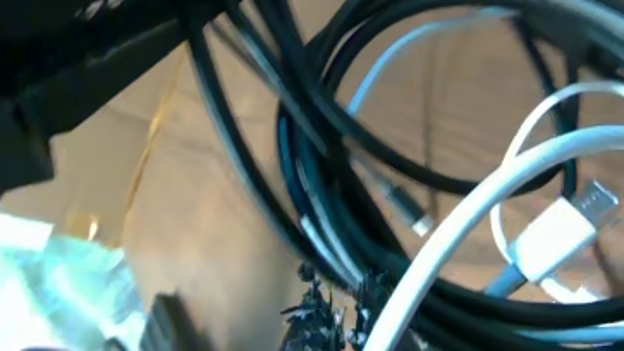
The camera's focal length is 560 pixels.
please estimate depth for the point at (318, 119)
11.3 cm.
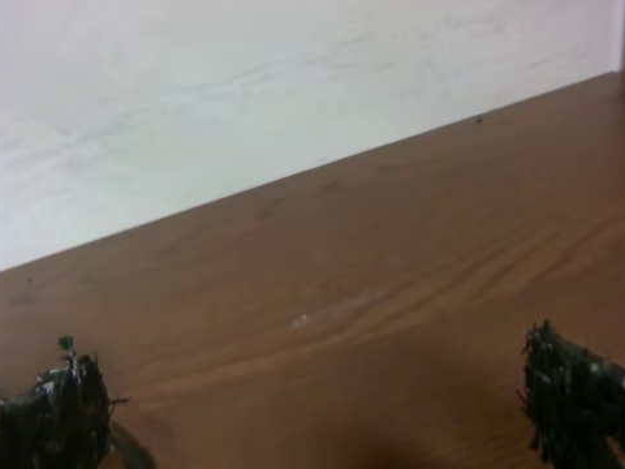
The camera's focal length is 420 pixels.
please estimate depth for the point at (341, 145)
60.1 cm.
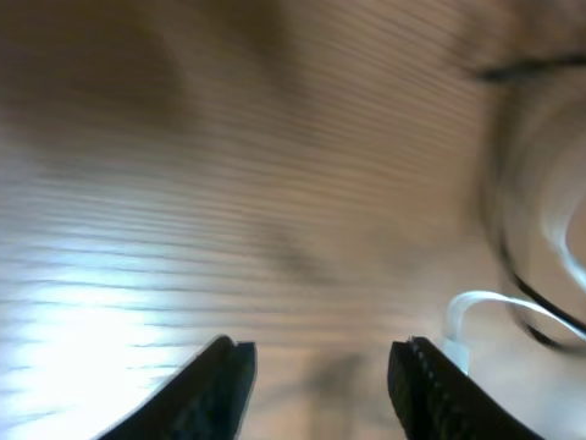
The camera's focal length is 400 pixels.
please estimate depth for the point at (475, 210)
23.5 cm.
